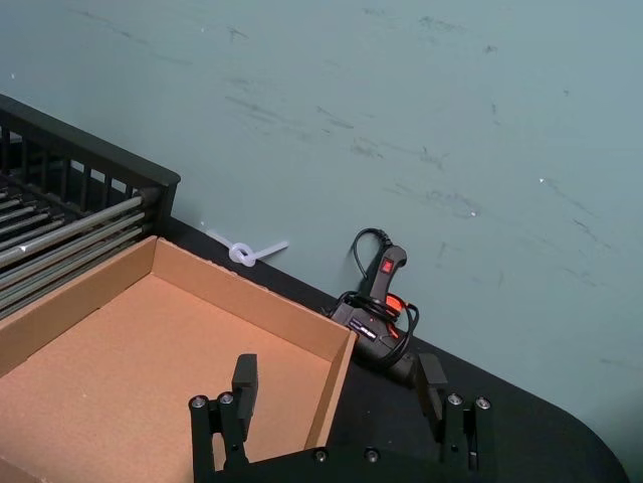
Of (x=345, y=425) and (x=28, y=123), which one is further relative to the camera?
(x=28, y=123)

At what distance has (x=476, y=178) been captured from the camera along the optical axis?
36.5 centimetres

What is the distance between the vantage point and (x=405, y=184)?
0.386 m

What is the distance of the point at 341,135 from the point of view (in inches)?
15.21

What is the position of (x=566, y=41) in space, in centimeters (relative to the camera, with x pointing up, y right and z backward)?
(16.2, 19.1, -30.9)

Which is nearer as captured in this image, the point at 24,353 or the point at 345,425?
the point at 24,353

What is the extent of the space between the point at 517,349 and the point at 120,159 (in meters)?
0.436

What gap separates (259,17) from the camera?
0.370 metres

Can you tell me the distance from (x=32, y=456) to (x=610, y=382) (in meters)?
0.487

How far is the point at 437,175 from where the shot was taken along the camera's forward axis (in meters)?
0.374

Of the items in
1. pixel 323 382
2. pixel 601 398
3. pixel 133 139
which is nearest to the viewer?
pixel 323 382

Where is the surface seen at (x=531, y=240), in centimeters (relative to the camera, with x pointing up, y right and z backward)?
(0.6, 19.6, -37.1)

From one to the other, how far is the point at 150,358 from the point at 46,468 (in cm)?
9.2

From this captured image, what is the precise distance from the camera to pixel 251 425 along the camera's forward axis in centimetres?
27.7

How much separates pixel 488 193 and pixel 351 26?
196 mm

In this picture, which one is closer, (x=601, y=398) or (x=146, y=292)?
(x=146, y=292)

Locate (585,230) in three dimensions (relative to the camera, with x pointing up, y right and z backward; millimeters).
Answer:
(15, 236, -354)

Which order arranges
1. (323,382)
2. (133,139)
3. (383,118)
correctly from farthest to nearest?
1. (133,139)
2. (383,118)
3. (323,382)

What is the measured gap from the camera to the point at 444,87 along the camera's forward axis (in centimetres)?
34.6

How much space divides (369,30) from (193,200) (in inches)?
10.39

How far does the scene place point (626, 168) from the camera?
1.077ft

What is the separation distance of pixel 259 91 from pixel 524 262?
30.9 cm

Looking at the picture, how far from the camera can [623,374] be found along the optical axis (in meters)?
0.391
